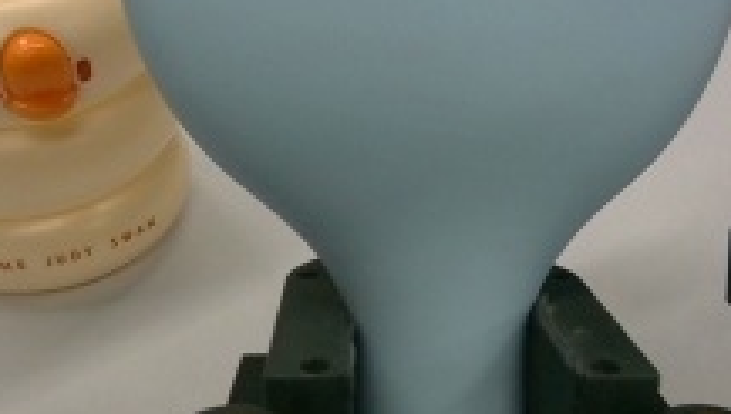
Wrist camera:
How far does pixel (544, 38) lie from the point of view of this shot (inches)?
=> Depth: 2.9 in.
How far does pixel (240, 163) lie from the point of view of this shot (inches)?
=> Depth: 3.3 in.
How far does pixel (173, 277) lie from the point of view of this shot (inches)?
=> Depth: 10.0 in.
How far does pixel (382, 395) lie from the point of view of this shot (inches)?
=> Depth: 3.4 in.
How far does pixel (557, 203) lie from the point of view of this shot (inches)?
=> Depth: 3.3 in.
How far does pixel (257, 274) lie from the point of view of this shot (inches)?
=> Depth: 10.2 in.
